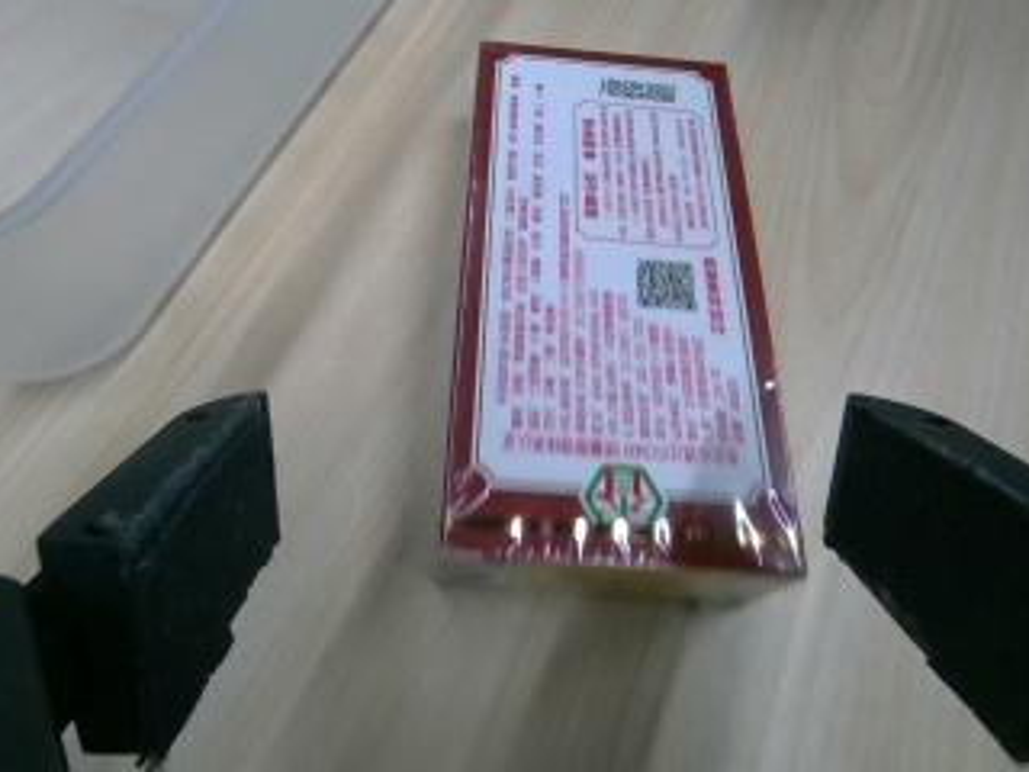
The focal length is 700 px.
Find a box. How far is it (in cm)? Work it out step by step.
Location: (615, 339)
Edges: (457, 307), (771, 332)
Size in pixels = sqrt((771 - 457)^2 + (332 - 307)^2) = 315 px
Actual size: about 5.8 cm
Depth = focal length * actual size / size in pixels = 700 * 5.8 / 315 = 12.9 cm
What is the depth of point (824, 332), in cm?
16.2
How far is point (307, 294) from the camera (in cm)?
15.6
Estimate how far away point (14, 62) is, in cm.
18.0
